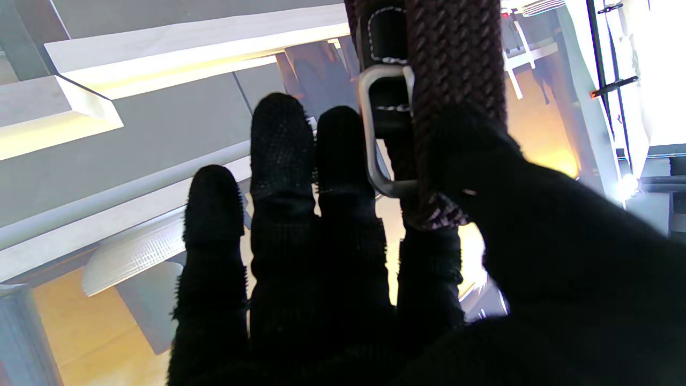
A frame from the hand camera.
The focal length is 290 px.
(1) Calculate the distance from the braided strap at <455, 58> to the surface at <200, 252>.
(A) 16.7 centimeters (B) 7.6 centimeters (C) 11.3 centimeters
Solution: (C)
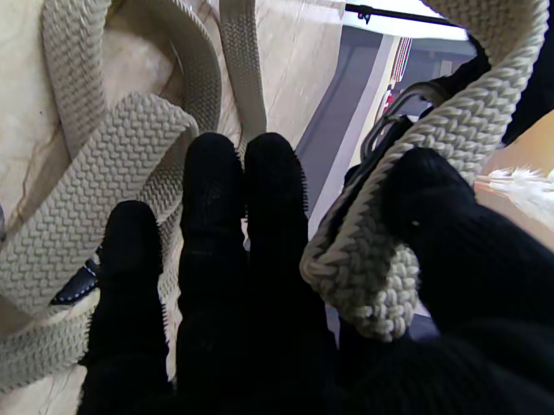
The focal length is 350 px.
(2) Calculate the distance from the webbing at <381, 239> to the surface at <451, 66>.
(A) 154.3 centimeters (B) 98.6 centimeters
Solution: (B)
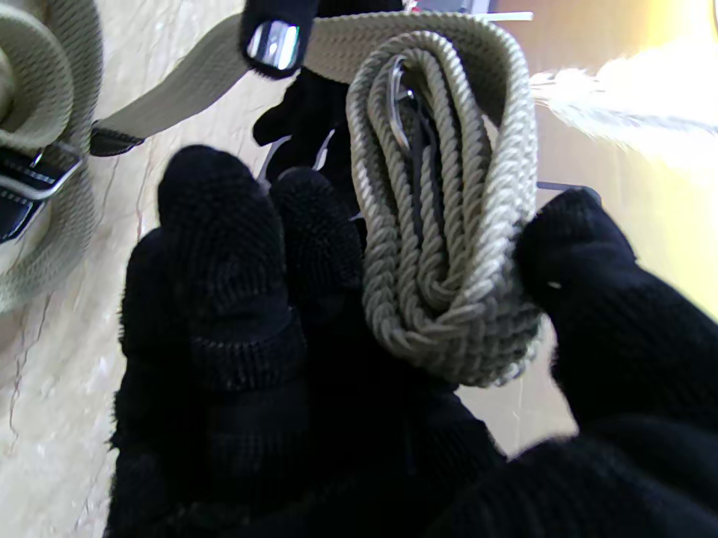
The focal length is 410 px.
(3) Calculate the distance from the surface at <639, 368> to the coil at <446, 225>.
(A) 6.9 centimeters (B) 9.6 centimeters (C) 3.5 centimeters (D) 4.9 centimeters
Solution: (D)
